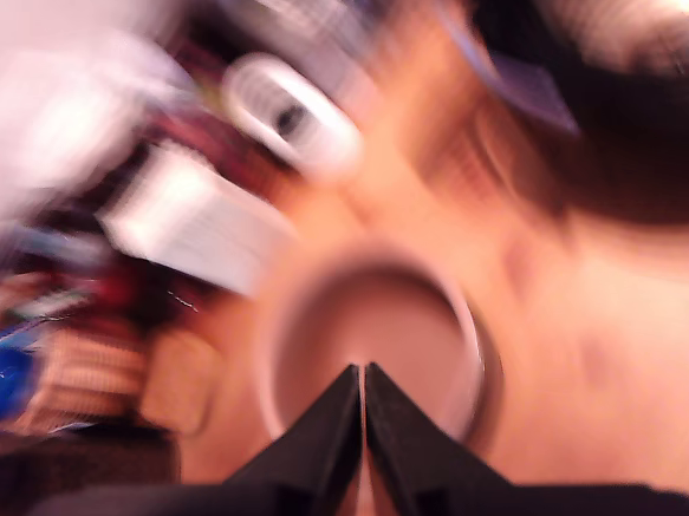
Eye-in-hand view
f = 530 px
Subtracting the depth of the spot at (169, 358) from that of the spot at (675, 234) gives -17.7 cm.
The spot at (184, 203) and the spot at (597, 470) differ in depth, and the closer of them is the spot at (597, 470).
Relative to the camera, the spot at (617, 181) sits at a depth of 37.5 cm.
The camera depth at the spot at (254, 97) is 52.7 cm.
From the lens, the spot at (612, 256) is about 37.0 cm away.
